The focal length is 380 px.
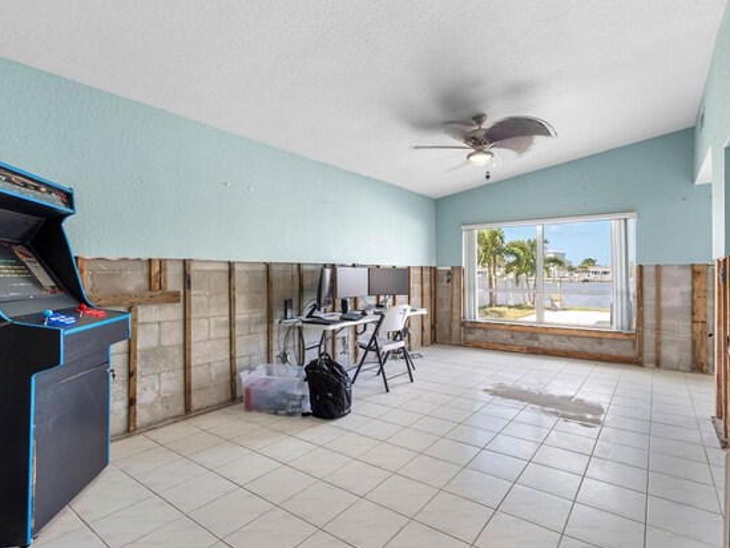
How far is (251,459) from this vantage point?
2.59 meters

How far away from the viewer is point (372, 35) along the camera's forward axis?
7.73 feet

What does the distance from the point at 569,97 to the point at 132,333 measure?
4.20 meters

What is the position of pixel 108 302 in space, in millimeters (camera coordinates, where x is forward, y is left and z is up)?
(2841, 1831, -204)

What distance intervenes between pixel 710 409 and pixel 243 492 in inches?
155

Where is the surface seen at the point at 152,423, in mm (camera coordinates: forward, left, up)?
(3123, 1676, -1186)

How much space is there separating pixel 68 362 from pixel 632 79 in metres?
4.49

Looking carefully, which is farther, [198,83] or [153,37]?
[198,83]

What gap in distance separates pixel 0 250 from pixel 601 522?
3284 mm

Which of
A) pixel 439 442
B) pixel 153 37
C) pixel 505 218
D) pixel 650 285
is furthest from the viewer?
pixel 505 218

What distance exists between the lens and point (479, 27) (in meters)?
2.32

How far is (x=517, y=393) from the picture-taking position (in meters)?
3.84

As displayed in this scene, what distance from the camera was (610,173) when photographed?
4.99 metres

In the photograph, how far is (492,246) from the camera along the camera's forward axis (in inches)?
260

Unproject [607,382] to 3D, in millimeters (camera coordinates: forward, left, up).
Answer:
(4140, -2742, -1225)

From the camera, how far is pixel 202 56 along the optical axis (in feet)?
8.15

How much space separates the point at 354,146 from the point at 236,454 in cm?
310

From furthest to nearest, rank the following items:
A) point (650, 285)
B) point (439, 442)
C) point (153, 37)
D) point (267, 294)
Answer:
point (650, 285), point (267, 294), point (439, 442), point (153, 37)

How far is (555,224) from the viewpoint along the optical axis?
5488 mm

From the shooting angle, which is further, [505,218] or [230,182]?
[505,218]

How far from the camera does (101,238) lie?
2.83 m

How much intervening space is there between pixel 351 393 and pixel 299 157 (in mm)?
2597

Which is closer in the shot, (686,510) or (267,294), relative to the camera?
(686,510)
